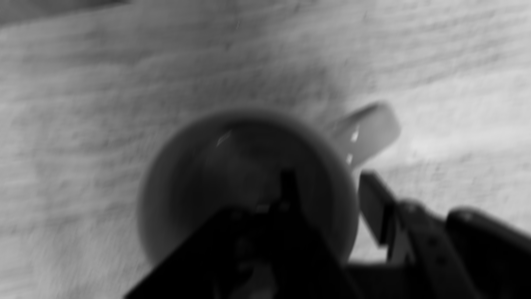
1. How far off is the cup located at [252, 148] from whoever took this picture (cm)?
Around 21.1 centimeters
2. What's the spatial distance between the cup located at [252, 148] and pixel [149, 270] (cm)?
Around 11.2 centimeters
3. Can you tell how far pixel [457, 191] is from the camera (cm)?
Around 21.3 centimeters
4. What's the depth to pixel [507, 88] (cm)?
Around 20.8 centimeters
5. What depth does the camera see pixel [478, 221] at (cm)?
Around 11.3 centimeters
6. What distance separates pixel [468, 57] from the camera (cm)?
Around 20.8 centimeters
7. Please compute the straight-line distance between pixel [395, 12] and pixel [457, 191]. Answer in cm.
Around 12.4 centimeters
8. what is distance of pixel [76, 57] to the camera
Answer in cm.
Around 21.7 centimeters
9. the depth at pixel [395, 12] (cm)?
Around 20.8 centimeters
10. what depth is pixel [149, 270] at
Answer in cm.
Around 22.3 centimeters
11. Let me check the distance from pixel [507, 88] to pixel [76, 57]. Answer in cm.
Around 28.4 centimeters
